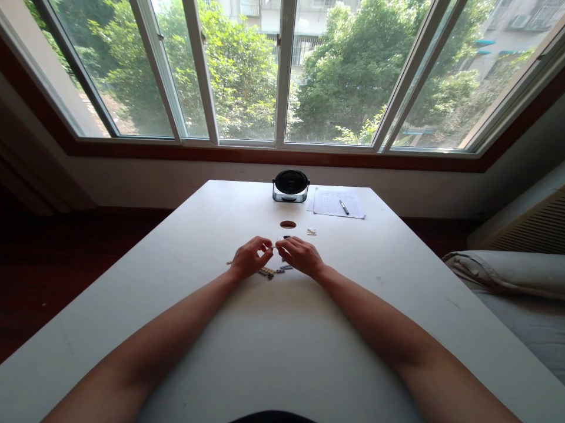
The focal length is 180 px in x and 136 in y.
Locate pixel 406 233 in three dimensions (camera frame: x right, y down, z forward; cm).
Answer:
(43.6, 10.3, 65.9)

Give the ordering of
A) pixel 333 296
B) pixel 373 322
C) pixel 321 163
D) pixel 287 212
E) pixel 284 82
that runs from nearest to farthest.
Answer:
pixel 373 322
pixel 333 296
pixel 287 212
pixel 284 82
pixel 321 163

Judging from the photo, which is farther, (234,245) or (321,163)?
(321,163)

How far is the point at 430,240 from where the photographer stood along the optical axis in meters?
2.429

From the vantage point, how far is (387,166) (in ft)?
5.535

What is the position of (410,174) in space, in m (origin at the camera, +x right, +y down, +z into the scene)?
(1.249, -0.481, 1.823)

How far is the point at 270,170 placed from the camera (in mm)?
1486

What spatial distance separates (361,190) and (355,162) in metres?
0.726

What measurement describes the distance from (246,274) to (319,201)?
555 mm

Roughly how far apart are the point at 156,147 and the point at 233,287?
1.540m

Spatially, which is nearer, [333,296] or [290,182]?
[333,296]

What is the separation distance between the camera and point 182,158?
1.481 m

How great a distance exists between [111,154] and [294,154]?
4.971 feet

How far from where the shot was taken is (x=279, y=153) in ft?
4.571

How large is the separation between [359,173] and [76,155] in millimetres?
2535

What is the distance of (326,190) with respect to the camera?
0.959 meters

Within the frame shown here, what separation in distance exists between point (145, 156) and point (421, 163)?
2.339m

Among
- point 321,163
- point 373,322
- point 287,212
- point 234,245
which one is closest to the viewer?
point 373,322

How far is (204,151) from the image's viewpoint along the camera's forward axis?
1.389m

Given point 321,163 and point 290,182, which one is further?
point 321,163

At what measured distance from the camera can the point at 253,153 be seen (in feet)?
4.629

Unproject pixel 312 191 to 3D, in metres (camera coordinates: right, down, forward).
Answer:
(0.153, -0.133, 0.940)

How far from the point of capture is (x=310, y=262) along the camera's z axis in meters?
0.429
